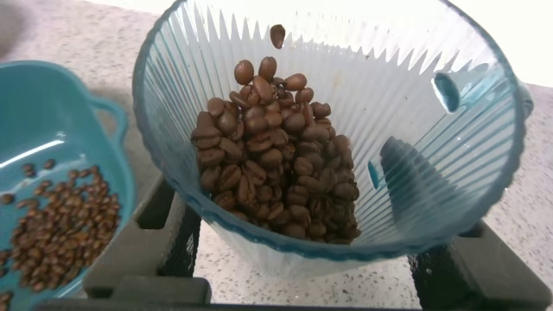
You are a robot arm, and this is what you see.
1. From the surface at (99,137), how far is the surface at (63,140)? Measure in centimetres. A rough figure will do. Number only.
8
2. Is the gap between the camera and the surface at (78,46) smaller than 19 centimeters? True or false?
False
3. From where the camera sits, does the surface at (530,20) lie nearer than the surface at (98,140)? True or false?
False
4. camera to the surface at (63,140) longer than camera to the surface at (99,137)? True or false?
True
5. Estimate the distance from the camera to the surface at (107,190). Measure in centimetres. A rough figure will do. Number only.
27
